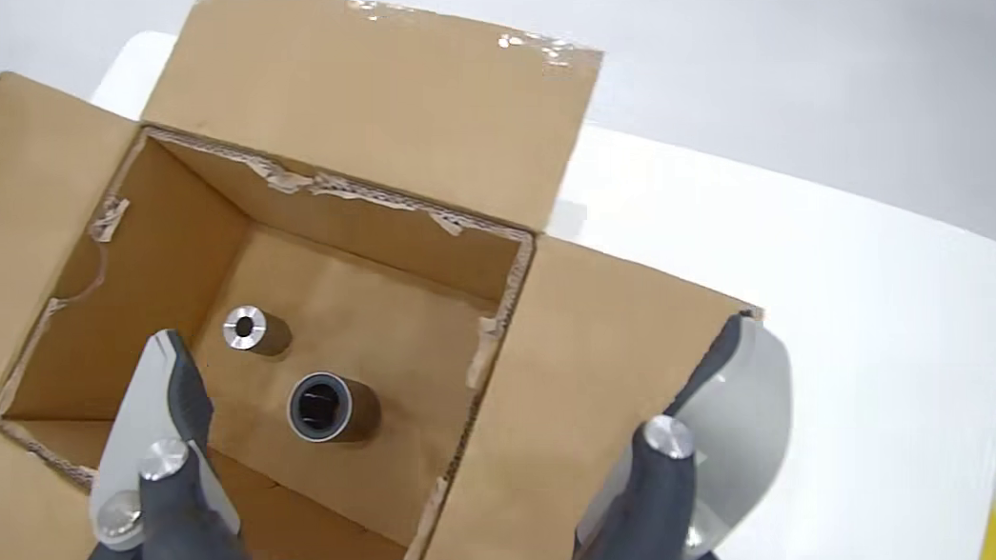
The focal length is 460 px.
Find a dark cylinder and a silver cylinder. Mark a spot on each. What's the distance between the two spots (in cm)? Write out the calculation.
Dark cylinder: at (329, 410), depth ≈ 35.8 cm
Silver cylinder: at (253, 331), depth ≈ 38.1 cm
Difference across the image ≈ 9.1 cm
Depth difference = 38.1 - 35.8 = 2.3 cm
Total distance = √(difference across the image² + depth difference²) = √(9.1² + 2.3²) = 9.4 cm
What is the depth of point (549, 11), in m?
1.261
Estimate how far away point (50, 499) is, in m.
0.260
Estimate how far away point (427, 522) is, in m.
0.227
